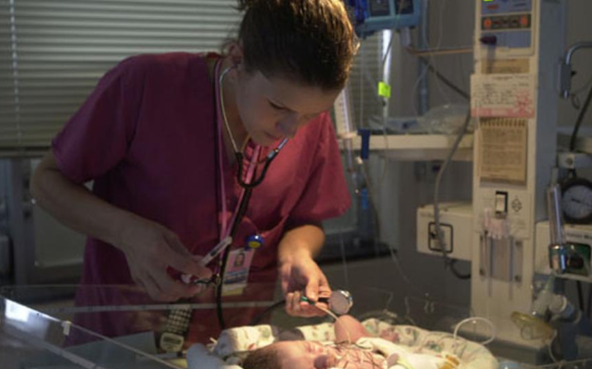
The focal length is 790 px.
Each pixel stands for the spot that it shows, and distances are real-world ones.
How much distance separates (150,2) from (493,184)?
55.7 inches

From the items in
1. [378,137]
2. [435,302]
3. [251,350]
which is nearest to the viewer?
[251,350]

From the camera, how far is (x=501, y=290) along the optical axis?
220cm

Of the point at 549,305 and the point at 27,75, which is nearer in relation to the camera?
the point at 549,305

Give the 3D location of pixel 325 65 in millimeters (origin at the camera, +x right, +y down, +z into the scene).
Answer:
(53, -212, 1394)

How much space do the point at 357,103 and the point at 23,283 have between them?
1.51 m

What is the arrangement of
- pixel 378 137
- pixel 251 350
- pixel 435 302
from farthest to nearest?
pixel 378 137 > pixel 435 302 > pixel 251 350

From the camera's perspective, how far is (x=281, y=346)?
1.62 m

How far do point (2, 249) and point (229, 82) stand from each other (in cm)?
138

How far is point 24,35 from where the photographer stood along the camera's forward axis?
2.65 metres

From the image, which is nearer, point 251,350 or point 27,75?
point 251,350

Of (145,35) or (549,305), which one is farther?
(145,35)

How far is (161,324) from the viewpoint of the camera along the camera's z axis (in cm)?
168

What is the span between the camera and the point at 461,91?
9.56 feet

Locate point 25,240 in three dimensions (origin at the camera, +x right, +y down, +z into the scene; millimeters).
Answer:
(-932, 192, 2711)

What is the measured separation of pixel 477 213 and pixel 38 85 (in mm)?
1534

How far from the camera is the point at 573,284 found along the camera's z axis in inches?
110

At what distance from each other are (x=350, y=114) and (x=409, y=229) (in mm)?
1006

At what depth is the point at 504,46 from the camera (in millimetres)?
2121

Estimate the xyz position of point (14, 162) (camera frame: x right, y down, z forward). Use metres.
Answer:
(-0.96, -0.07, 2.68)

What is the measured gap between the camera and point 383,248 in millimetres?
3365

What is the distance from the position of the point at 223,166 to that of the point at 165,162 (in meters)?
0.13

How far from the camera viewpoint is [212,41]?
2.98 metres
